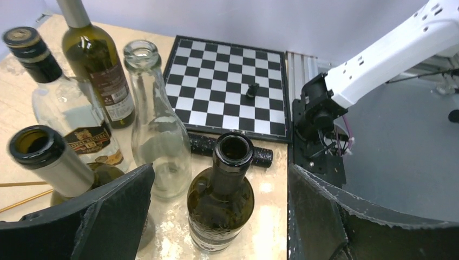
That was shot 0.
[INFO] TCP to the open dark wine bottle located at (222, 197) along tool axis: 0.015 m
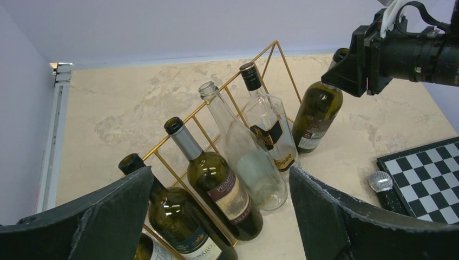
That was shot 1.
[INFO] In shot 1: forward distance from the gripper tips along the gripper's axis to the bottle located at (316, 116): 0.250 m
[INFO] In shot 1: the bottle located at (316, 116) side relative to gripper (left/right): Right
